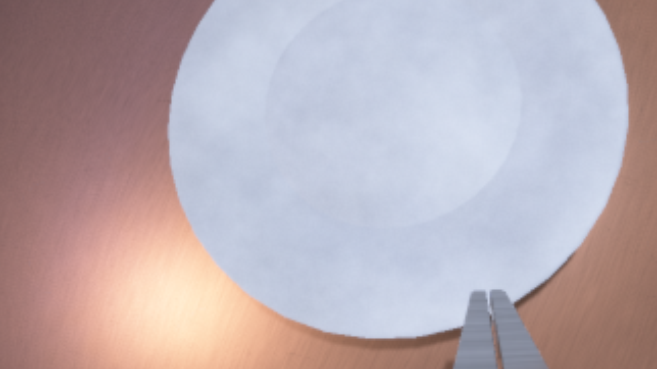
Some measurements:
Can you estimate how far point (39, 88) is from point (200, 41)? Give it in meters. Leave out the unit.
0.181
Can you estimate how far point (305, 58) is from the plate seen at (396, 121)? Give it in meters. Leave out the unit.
0.066
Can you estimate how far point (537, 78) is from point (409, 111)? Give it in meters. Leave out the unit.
0.068
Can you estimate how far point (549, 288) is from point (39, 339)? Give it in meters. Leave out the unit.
0.336
